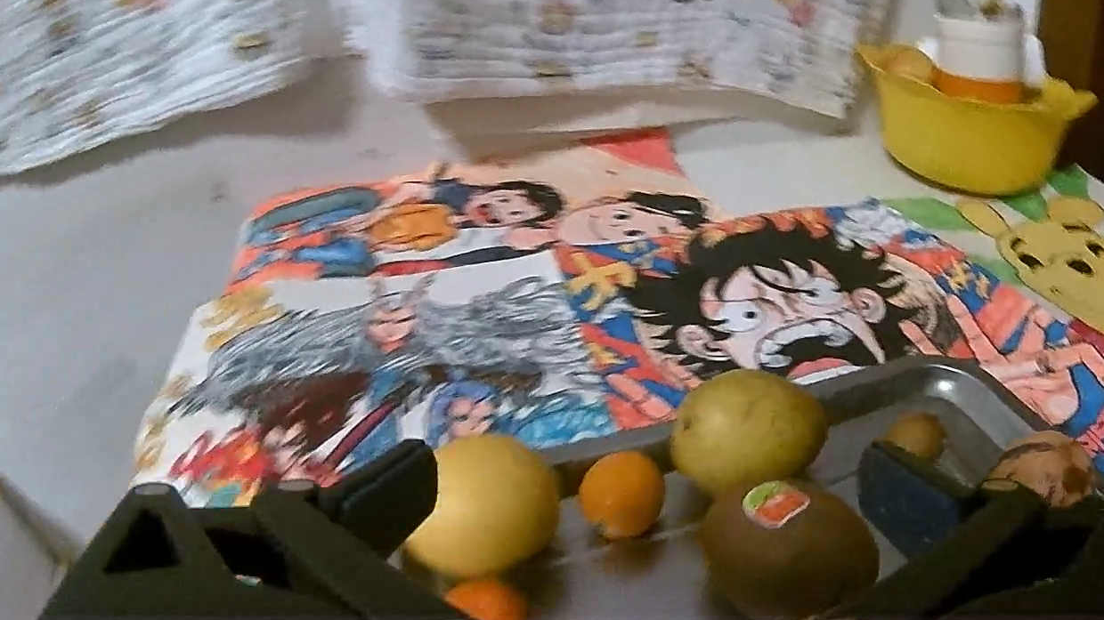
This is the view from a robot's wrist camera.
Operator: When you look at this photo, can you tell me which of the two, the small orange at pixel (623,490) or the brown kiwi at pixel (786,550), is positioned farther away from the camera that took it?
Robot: The small orange is further away.
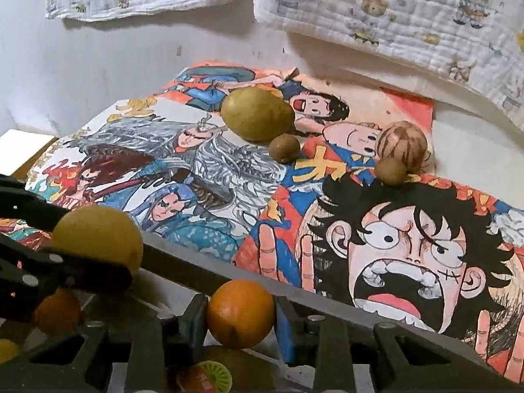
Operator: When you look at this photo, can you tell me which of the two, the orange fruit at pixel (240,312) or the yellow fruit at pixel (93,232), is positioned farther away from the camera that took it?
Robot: The yellow fruit is further away.
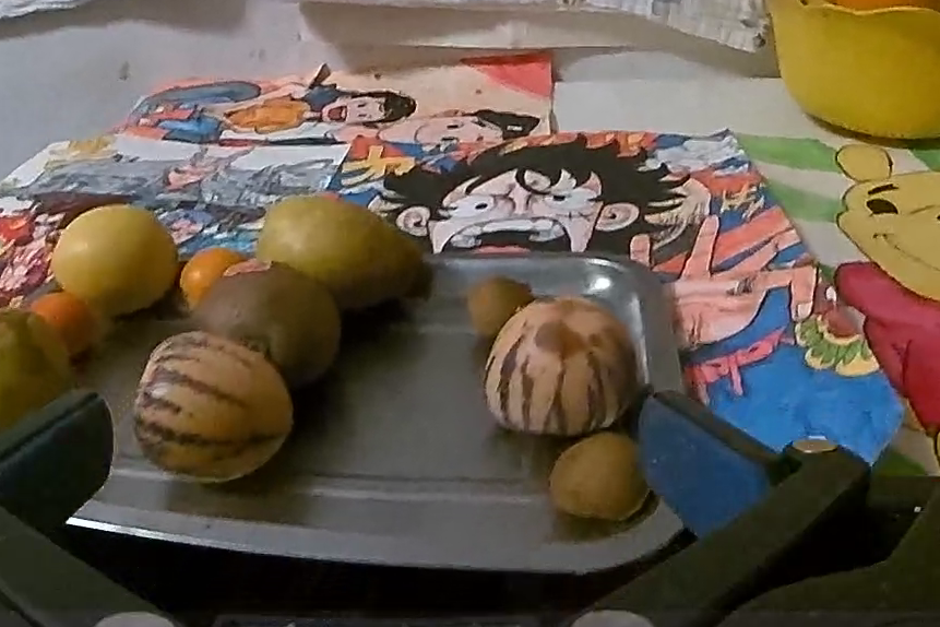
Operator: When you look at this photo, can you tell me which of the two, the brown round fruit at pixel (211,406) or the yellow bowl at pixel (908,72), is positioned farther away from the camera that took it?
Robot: The yellow bowl is further away.
